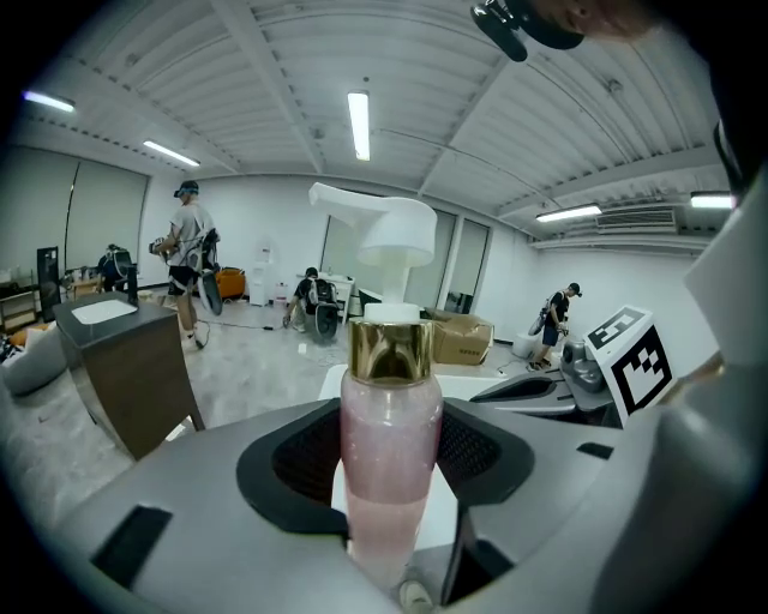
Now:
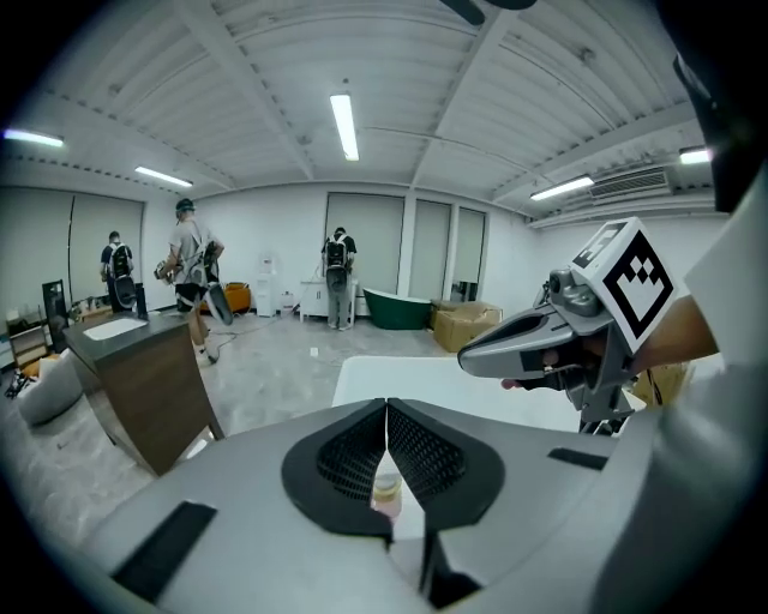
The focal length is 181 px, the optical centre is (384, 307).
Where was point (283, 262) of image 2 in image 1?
[282, 252]
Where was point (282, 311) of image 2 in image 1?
[275, 302]
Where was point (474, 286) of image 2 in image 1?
[469, 298]
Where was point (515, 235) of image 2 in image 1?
[516, 253]
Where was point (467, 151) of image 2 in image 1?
[479, 165]
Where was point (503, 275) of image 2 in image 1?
[499, 291]
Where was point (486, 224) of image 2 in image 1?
[489, 239]
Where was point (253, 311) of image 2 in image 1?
[246, 298]
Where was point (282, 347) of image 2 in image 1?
[271, 340]
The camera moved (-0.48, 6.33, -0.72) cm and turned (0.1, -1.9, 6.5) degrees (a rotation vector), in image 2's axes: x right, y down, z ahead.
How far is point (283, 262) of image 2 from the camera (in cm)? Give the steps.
Same point in image 1: (282, 252)
Lens distortion: too large to triangulate
Depth: about 325.8 cm
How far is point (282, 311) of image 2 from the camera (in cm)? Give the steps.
Same point in image 1: (275, 302)
Lens distortion: too large to triangulate
Depth: about 327.7 cm
